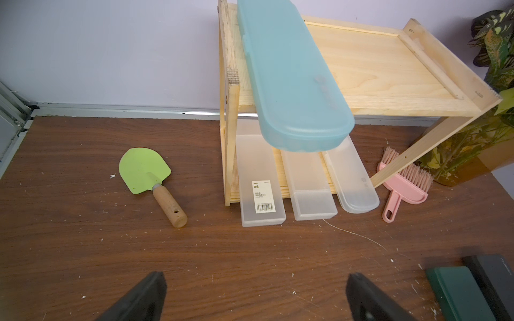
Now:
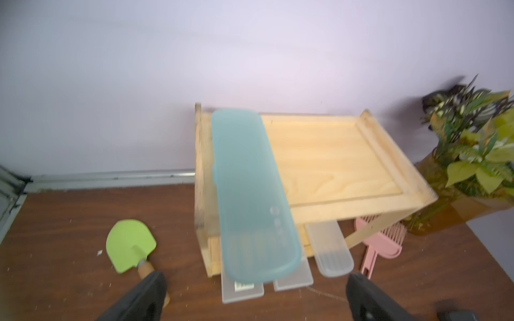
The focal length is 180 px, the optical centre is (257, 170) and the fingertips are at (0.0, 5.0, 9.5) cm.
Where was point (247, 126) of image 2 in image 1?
[281, 11]
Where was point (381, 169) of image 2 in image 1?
[430, 76]
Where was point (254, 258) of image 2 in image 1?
[299, 114]
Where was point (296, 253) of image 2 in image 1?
[347, 121]
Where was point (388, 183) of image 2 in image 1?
[439, 90]
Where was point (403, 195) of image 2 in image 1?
[458, 100]
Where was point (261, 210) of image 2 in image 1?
[304, 75]
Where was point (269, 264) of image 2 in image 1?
[316, 123]
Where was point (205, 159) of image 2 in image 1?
[234, 38]
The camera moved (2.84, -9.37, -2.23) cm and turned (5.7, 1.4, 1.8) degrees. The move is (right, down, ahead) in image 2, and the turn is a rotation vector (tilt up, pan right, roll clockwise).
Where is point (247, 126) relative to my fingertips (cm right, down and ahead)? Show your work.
In image 1: (281, 11)
Lens distortion: small
With the camera's turn undone = (281, 11) rotated by (-5.7, -1.4, -1.8) degrees = (271, 40)
Parallax in y = 40 - 126 = -86 px
Pixels from centre = 40 - 170 = -130 px
Depth = (focal length × move down - pixels from centre × move ahead) / parallax = (180 × (-9.37) - (-130) × (-2.23)) / (-86) = (-1686.6 - 289.9) / (-86) = -1976.5 / (-86) = 23.0 cm
Right of the camera ≈ -1.3 cm
Down from the camera ≈ -5.3 cm
Offset = (right, down, depth) - fingertips = (-1.3, -5.3, 23.0) - (0.0, 5.0, 9.5) = (-1.3, -10.3, 13.5) cm
Would the fingertips close on that exact spot? no
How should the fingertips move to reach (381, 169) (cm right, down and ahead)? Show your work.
In image 1: (430, 76)
Lens distortion: small
With the camera's turn undone = (430, 76) rotated by (-5.7, -1.4, -1.8) degrees = (412, 95)
Parallax in y = 95 - 169 = -74 px
Pixels from centre = 95 - 170 = -75 px
Depth = (focal length × move down - pixels from centre × move ahead) / parallax = (180 × (-9.37) - (-75) × (-2.23)) / (-74) = (-1686.6 - 167.25) / (-74) = -1853.85 / (-74) = 25.1 cm
Right of the camera = (x - centre x) × depth / focal length = (381 - 257) × 25.1 / 180 = 17.3 cm
Down from the camera = (y - centre y) × depth / focal length = (169 - 170) × 25.1 / 180 = -0.1 cm
Offset = (right, down, depth) - fingertips = (17.3, -0.1, 25.1) - (0.0, 5.0, 9.5) = (17.3, -5.1, 15.6) cm
Would the fingertips close on that exact spot? no
